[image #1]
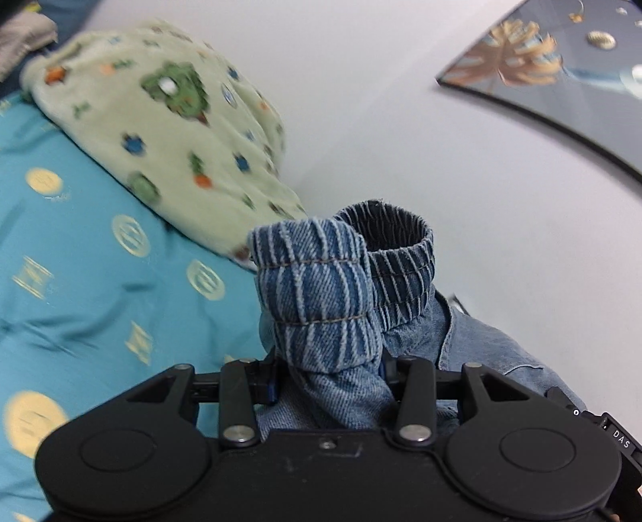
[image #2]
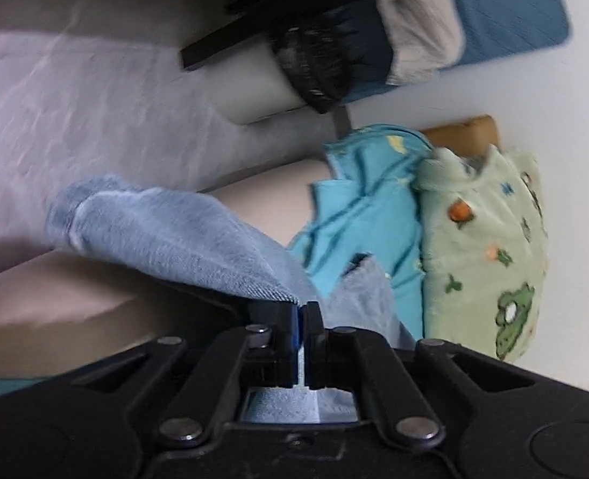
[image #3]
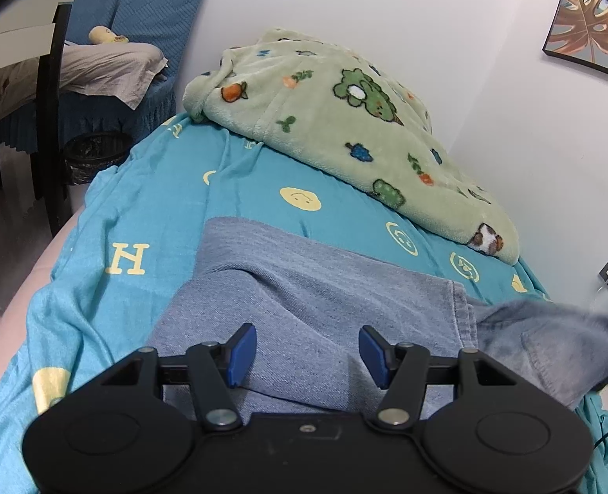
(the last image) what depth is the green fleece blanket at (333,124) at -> About 55.2 cm from the camera.
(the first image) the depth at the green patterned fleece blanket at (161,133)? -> I'd estimate 47.0 cm.
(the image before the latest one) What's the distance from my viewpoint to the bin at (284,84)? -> It's roughly 74.4 cm from the lens.
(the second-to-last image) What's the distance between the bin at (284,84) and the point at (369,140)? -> Straight line: 20.9 cm.
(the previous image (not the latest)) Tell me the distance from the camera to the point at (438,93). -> Depth: 114.6 cm.
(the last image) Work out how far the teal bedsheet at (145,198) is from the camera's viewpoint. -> Roughly 31.5 cm from the viewpoint.
